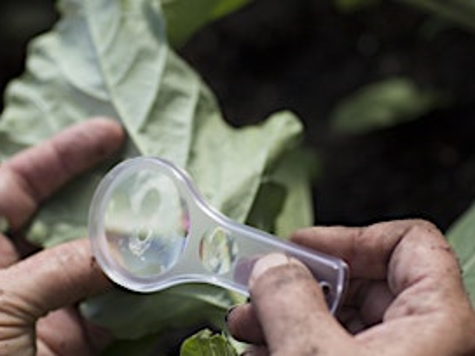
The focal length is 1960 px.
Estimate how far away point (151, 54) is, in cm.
84.5
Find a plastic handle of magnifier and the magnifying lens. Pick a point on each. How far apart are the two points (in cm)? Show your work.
Plastic handle of magnifier: at (259, 250), depth ≈ 70.4 cm
Magnifying lens: at (184, 236), depth ≈ 73.2 cm
Gap across the image ≈ 2.7 cm
Depth gap = 73.2 - 70.4 = 2.8 cm
Total distance = √(gap across the image² + depth gap²) = √(2.7² + 2.8²) = 3.9 cm
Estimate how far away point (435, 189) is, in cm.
96.3
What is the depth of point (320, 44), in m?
1.064
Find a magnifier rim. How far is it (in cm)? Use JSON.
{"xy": [102, 232], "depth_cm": 74.9}
